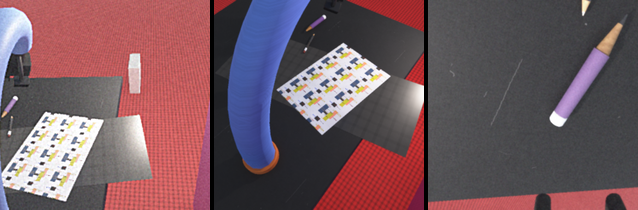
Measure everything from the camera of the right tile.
I'm wondering how far the marker at pixel x=586, y=76 is from pixel x=465, y=183. (in inches)
About 7.2 inches
How far off is pixel x=497, y=158 from whoever took this picture, in inches?
About 8.0 inches
Estimate, in the real 3D scene, the distance from pixel x=554, y=154 to pixel x=497, y=158. (in inches)
About 2.8 inches
7 inches: is the marker at pixel x=586, y=76 farther than that from the camera?
No
Measure the straight-line distance from pixel x=586, y=135 to pixel x=442, y=20. (in inches)
About 7.2 inches
If you stretched a string from pixel x=539, y=142 straight to pixel x=543, y=13, how long would it be, in inches?
About 5.3 inches
I'd like the distance from the camera to pixel x=554, y=154. (in inches)
About 8.8 inches
Checking: how far is pixel x=539, y=142 from my camera right now, in inches?
About 8.0 inches
